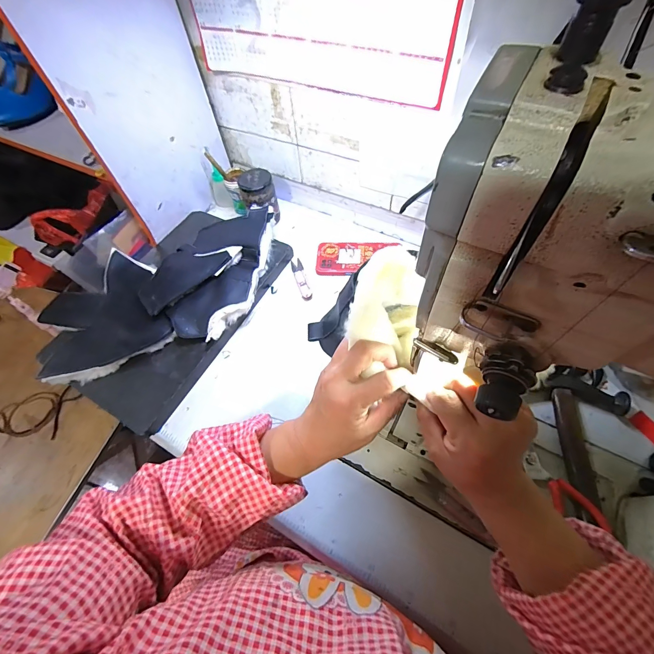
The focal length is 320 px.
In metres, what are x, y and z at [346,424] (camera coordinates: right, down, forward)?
(0.016, 0.080, 0.266)

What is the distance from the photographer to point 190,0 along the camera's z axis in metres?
0.488

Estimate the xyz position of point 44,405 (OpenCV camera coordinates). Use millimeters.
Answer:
(-674, 187, 773)

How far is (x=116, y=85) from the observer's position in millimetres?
476

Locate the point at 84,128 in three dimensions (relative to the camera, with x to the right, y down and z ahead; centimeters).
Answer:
(-34.3, -28.1, 45.9)

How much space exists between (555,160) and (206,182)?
2.349 feet

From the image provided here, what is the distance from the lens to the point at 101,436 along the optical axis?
0.716 metres

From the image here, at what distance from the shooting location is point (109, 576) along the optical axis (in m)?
0.224

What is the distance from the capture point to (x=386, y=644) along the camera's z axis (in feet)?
0.651

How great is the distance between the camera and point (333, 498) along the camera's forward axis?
1.391 feet

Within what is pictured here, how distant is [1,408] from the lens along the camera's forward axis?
2.563ft

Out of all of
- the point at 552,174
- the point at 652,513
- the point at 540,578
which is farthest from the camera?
the point at 652,513

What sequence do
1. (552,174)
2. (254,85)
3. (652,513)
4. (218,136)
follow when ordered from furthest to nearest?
(218,136) → (254,85) → (652,513) → (552,174)

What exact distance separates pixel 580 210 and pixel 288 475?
0.278m

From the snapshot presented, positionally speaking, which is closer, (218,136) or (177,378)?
(177,378)

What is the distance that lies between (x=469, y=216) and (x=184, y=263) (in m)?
0.552

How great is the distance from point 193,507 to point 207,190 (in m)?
0.633

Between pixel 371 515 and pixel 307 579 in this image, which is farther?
pixel 371 515

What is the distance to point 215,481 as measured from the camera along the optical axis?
0.267 metres

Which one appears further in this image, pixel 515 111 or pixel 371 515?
pixel 371 515

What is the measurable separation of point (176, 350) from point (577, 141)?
1.772 ft

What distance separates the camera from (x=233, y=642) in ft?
0.618

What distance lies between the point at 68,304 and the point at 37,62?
35.1 cm
